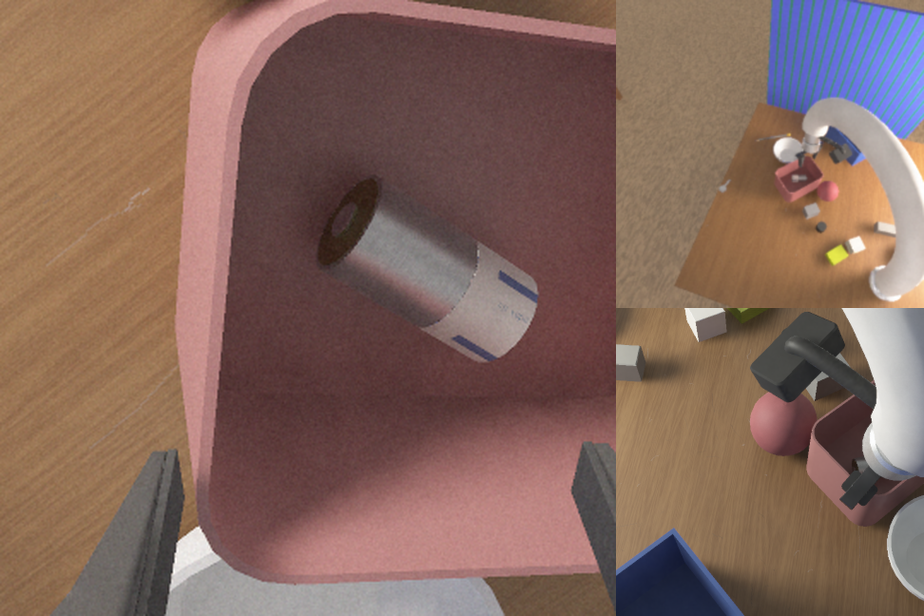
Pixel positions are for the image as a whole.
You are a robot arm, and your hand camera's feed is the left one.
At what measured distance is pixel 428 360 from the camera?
219 millimetres

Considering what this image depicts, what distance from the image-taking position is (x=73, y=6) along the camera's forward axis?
173 mm

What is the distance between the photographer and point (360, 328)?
212mm

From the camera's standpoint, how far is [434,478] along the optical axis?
0.596ft

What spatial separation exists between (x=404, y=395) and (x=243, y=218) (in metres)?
0.07

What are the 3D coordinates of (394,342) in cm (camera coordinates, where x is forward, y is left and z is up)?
(21.5, -2.4, -1.0)

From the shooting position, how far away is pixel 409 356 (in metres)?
0.22

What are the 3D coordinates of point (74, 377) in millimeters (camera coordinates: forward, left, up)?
(204, 60, -18)

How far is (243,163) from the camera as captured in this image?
0.19 meters

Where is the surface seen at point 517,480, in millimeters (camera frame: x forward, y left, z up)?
(185, -49, -40)

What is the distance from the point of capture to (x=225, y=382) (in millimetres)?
209

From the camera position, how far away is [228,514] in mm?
151

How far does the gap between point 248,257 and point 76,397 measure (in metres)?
0.06

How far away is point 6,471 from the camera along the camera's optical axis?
0.21m
